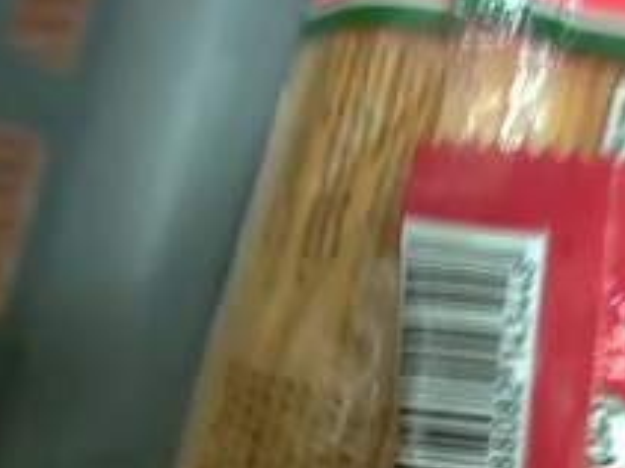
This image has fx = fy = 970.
### In three-dimensional space, how far apart are pixel x=593, y=306 and pixel x=125, y=202? Use a full sentence.
Measured in 3D, the distance from pixel x=593, y=306 to pixel x=125, y=202 is 7.7 centimetres.

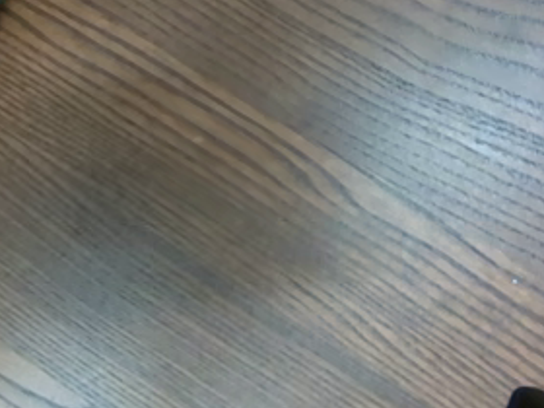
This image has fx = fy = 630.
### In three-dimensional space, how far apart are pixel x=492, y=370 and pixel x=92, y=272? Use a full sentence.
Measured in 3D, the distance from pixel x=492, y=370 to pixel x=92, y=272 is 18.3 centimetres.

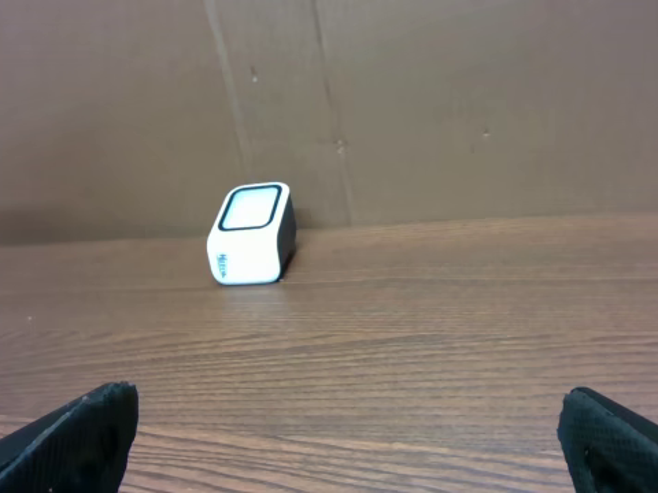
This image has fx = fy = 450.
### In three-dimensional space, how far apart are pixel x=564, y=65 and pixel x=584, y=214? Use a full sentence.
Measured in 3D, the distance from pixel x=564, y=65 to pixel x=584, y=214 is 18.8 centimetres.

